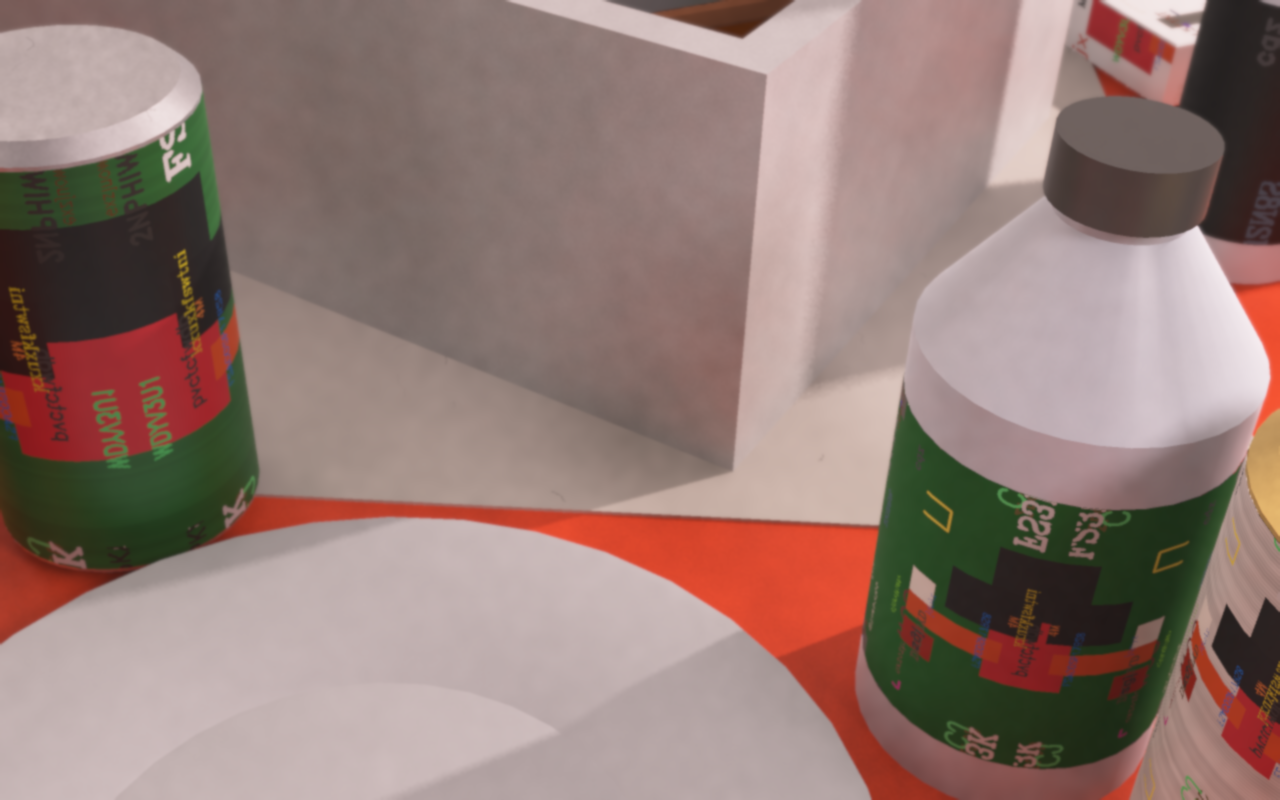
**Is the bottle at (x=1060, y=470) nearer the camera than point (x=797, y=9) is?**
yes

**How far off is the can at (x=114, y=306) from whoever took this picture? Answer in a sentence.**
I'd say 35.0 centimetres.

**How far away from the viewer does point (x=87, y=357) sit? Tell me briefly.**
Maybe 35.5 centimetres.

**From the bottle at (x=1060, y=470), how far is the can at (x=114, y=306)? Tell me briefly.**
Approximately 20.6 centimetres.

